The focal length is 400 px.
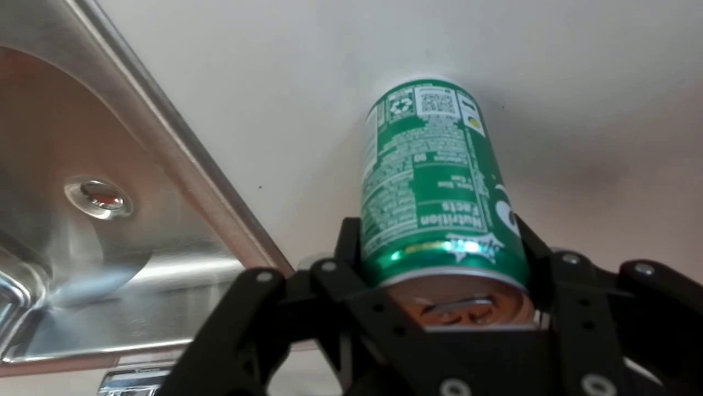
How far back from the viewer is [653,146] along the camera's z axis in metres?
0.20

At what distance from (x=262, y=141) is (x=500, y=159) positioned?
125 millimetres

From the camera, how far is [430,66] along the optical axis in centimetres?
17.6

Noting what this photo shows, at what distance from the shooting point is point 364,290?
10.5 centimetres

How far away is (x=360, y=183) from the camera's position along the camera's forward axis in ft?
0.75

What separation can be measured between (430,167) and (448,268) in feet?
0.12

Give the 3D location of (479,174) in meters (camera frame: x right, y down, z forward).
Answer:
(0.043, -0.009, 0.137)

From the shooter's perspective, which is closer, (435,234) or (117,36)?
(435,234)

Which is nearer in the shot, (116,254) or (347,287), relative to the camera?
(347,287)

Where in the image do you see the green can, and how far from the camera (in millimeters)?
(433, 182), 131 millimeters

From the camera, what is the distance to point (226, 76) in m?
0.19

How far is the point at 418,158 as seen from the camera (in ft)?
0.46

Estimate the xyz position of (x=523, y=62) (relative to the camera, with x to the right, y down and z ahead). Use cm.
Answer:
(7.2, -5.8, 17.2)

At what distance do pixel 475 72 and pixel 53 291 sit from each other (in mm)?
578

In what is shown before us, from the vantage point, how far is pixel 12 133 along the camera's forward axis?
1.180 feet

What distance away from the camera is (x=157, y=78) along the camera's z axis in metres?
0.19

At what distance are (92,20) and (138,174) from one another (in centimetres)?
25.1

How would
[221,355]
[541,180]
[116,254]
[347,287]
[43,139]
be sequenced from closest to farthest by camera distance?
[221,355]
[347,287]
[541,180]
[43,139]
[116,254]
